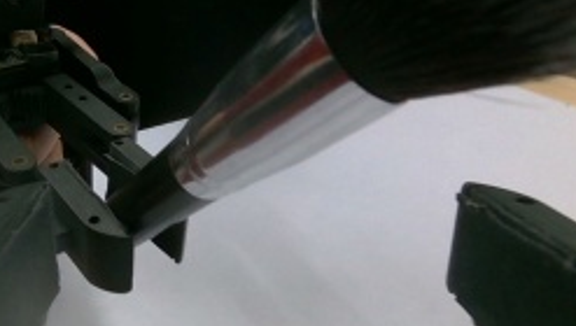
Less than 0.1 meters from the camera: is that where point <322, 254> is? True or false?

False.

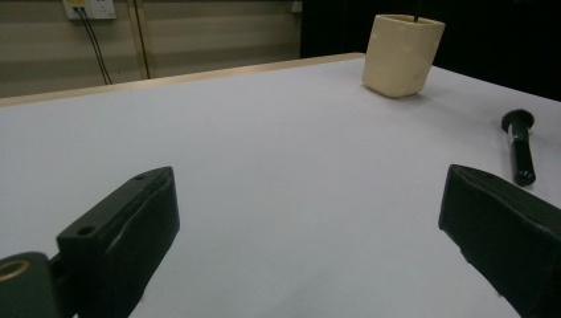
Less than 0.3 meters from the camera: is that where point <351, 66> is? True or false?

False.

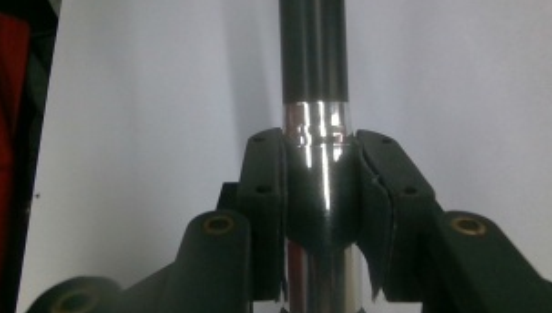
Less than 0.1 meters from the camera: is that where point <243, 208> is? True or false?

True.

